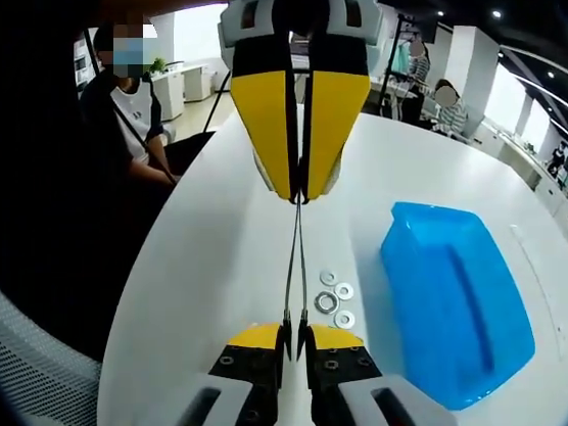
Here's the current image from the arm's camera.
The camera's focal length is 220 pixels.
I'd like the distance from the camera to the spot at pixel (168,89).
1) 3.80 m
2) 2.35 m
2)
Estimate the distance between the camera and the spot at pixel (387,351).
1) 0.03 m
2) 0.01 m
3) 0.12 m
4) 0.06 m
3)
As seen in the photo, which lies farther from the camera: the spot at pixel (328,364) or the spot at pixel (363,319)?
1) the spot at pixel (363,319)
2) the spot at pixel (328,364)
1)
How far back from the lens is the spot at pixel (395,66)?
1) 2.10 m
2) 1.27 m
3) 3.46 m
2)
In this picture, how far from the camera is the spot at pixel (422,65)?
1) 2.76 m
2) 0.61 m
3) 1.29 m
3)
